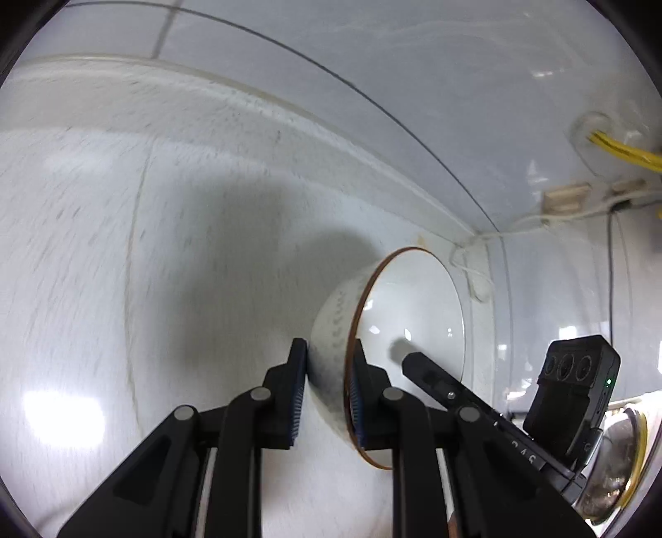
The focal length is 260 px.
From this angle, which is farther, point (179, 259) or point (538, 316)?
point (538, 316)

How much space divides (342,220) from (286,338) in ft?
0.344

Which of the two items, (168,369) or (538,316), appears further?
(538,316)

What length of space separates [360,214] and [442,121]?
0.370ft

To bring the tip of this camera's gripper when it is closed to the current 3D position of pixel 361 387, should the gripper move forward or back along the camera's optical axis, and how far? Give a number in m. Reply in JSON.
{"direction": "back", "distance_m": 0.046}

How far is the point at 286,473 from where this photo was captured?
136mm

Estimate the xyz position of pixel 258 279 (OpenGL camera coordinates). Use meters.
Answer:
(-0.041, -0.001, -0.149)

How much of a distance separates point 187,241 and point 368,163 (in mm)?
171

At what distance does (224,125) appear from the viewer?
0.138 m

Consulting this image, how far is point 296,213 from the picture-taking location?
174 mm

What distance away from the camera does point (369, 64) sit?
4.54 inches

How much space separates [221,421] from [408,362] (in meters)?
0.155

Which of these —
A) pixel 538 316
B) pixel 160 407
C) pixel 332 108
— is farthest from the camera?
pixel 538 316

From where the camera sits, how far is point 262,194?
0.157 m

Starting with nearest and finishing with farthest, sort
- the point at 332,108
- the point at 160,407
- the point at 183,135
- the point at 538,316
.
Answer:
the point at 160,407
the point at 183,135
the point at 332,108
the point at 538,316

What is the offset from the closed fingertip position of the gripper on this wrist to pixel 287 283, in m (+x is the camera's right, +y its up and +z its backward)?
(-0.025, 0.031, -0.032)

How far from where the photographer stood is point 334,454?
166mm

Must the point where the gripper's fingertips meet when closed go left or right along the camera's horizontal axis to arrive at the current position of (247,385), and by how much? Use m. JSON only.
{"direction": "left", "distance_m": 0.046}

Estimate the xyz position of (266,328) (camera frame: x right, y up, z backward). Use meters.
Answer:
(-0.037, -0.031, -0.148)

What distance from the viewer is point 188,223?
0.122 m

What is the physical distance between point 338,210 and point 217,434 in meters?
0.180

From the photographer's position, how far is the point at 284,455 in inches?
5.48

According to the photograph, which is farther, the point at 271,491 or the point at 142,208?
the point at 271,491

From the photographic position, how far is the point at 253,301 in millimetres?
145

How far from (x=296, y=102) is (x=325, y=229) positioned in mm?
98

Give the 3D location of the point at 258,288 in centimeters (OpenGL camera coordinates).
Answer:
(-4.1, -0.7, -14.8)

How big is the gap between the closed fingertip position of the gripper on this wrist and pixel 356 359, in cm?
3.4
